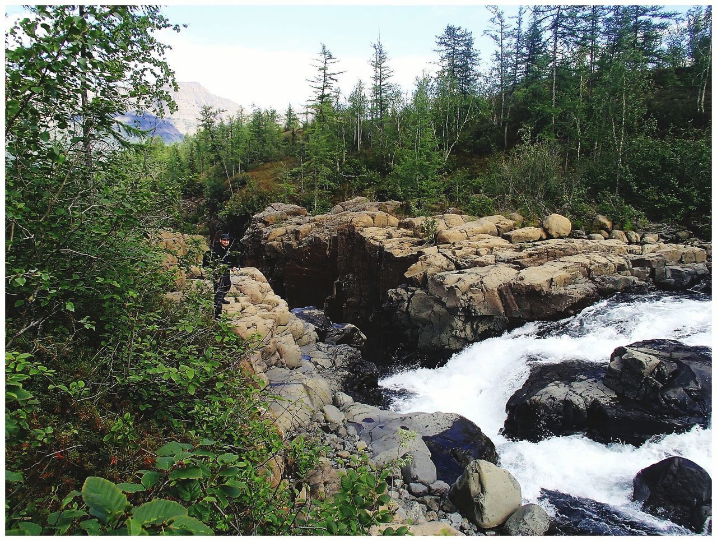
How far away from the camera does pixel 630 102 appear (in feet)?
70.8

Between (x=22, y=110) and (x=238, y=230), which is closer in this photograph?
(x=22, y=110)

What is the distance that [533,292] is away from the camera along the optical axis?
13.4 metres

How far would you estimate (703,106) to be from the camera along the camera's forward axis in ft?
84.3

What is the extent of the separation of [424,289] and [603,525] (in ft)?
33.9

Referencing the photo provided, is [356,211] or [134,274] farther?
[356,211]

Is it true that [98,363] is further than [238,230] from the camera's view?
No

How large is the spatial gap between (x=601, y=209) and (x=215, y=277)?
20571 mm

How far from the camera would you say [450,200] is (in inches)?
1064

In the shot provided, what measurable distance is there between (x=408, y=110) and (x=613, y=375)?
107 ft

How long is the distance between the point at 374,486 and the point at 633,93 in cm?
2793

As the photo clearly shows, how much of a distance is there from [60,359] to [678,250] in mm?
19586

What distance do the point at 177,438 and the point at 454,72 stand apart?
44930 mm

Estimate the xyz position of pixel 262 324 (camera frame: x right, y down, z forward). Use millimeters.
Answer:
(-2610, 1476, 9578)

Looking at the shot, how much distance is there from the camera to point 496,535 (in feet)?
17.8

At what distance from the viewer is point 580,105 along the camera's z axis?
2758 cm

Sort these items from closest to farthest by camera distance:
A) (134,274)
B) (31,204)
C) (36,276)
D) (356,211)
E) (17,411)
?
(17,411) → (36,276) → (31,204) → (134,274) → (356,211)

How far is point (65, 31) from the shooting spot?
8.75ft

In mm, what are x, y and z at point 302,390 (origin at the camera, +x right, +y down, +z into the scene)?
(-1304, 2805, 8250)

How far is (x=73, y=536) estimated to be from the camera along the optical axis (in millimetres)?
1770

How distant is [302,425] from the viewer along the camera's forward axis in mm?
7508

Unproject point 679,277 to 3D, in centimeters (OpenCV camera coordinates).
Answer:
(1209, 25, 1330)

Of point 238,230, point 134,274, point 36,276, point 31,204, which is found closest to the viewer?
point 36,276
